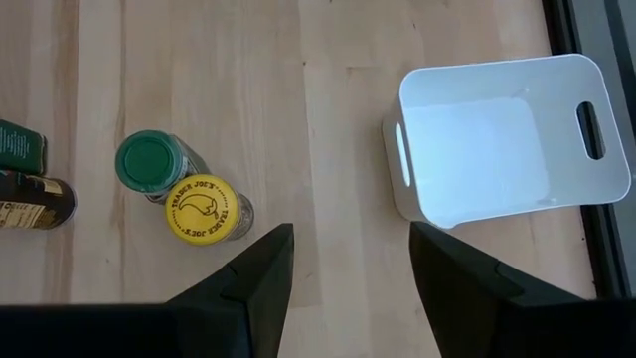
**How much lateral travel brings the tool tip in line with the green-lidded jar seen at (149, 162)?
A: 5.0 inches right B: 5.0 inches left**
B

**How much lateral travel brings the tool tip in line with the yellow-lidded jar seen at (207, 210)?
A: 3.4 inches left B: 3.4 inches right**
A

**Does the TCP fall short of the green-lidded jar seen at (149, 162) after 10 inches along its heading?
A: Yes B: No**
B

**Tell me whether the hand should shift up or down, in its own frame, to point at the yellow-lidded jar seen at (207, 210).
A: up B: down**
B

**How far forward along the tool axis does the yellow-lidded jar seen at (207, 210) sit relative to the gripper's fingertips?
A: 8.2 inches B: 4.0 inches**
B

